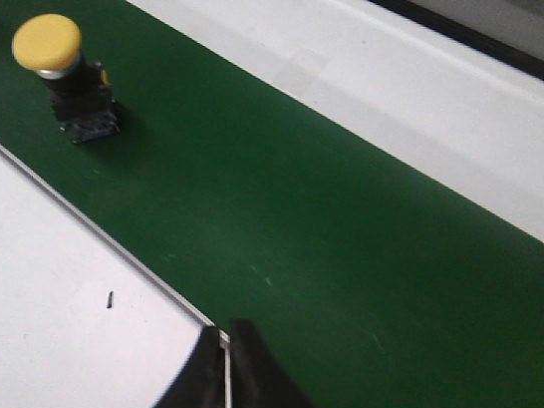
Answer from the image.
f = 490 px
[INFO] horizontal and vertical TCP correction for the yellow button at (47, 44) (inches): 3.8 to the left, 2.8 up
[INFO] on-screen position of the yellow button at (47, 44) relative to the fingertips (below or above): above
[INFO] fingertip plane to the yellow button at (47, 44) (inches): 7.2
